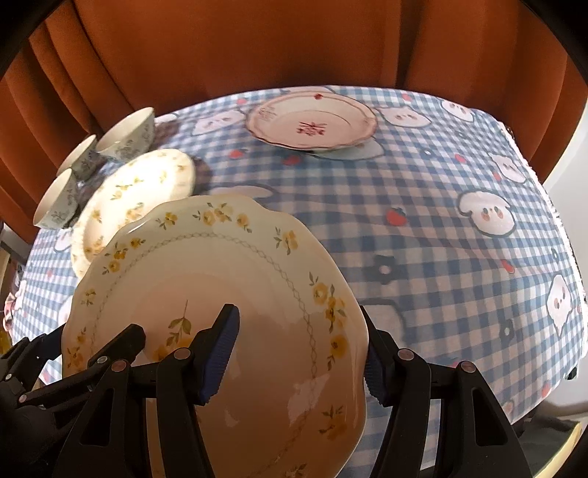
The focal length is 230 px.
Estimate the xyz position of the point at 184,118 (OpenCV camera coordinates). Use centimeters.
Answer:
(-22.5, -27.8, 37.3)

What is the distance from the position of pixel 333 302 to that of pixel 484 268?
20.3 cm

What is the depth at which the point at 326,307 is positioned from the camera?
0.332 ft

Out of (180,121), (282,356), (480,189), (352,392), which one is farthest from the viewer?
(180,121)

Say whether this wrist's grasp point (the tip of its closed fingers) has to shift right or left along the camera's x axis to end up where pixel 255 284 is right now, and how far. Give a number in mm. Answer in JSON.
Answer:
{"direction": "left", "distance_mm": 22}

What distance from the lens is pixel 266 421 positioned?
0.312ft

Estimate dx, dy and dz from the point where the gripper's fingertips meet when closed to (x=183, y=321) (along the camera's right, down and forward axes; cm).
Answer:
(-7.2, 0.9, 0.0)

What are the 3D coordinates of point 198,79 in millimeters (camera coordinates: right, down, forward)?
(-199, -364, 344)

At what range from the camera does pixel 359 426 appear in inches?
2.53

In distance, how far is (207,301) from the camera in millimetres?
133

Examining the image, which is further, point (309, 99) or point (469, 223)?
point (309, 99)

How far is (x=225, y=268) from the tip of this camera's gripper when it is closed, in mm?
51

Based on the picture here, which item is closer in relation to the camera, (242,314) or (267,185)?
(242,314)

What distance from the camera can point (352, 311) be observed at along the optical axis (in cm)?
8.9

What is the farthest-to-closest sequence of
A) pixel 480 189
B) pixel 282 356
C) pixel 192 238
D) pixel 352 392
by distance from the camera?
1. pixel 480 189
2. pixel 192 238
3. pixel 282 356
4. pixel 352 392

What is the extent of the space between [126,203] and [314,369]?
31.2 centimetres

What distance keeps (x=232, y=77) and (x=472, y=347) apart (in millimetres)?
572

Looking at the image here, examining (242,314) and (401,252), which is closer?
(242,314)

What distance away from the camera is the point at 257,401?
0.103 metres

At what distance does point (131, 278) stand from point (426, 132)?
442 mm

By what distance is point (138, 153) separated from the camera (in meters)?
0.292

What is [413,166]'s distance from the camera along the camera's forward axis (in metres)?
0.251

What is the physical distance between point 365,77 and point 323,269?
45.7cm

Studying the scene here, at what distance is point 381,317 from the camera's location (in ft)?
0.556

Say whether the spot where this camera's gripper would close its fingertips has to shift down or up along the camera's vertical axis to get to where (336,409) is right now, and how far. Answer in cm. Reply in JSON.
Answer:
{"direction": "down", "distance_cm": 2.8}

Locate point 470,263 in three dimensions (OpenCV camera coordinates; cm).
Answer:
(18.4, 1.2, 18.1)
